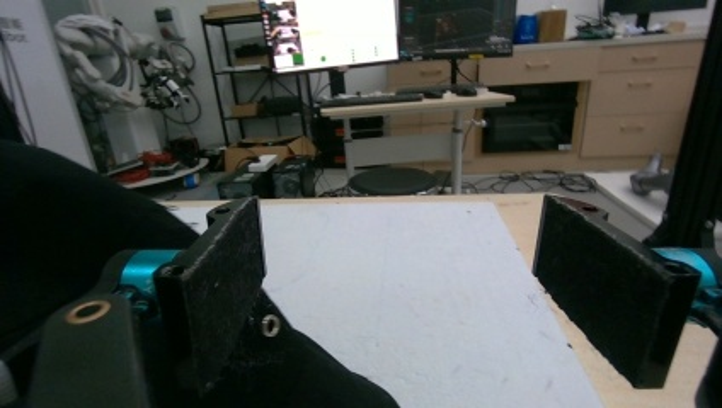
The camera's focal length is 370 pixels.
### farther from camera: the point at 453,208 than the hat located at 58,255? True or false?
true

### How far is the point at 559,130 away from the hat located at 58,255?
2.99m

### how much deeper in the frame is the point at 229,87 than the point at 559,130
0.76m

